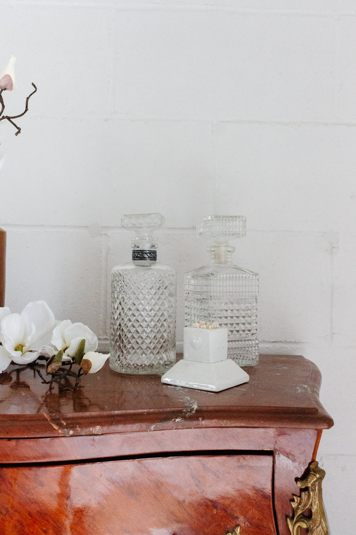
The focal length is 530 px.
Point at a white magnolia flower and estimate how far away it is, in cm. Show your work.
Location: (73, 338)
Endpoints: (53, 335), (97, 340)
Size in pixels = sqrt((97 - 53)^2 + (340 - 335)^2) = 44 px
Actual size: about 6.3 cm
Depth = focal length * actual size / size in pixels = 530 * 6.3 / 44 = 75.9 cm
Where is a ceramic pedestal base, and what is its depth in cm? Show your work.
Location: (205, 374)
Endpoints: (163, 375), (248, 376)
Size in pixels = sqrt((248 - 163)^2 + (376 - 375)^2) = 85 px
Actual size: about 11.5 cm
Depth = focal length * actual size / size in pixels = 530 * 11.5 / 85 = 71.7 cm
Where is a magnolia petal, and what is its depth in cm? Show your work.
Location: (39, 322)
Endpoints: (38, 301), (39, 346)
Size in pixels = sqrt((39 - 38)^2 + (346 - 301)^2) = 45 px
Actual size: about 6.7 cm
Depth = focal length * actual size / size in pixels = 530 * 6.7 / 45 = 78.9 cm
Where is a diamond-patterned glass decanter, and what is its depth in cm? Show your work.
Location: (142, 305)
Endpoints: (142, 372), (143, 213)
Size in pixels = sqrt((143 - 142)^2 + (372 - 213)^2) = 159 px
Actual size: about 24.2 cm
Depth = focal length * actual size / size in pixels = 530 * 24.2 / 159 = 80.7 cm
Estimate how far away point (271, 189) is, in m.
1.01
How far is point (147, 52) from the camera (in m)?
1.01
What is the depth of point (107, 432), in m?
0.61
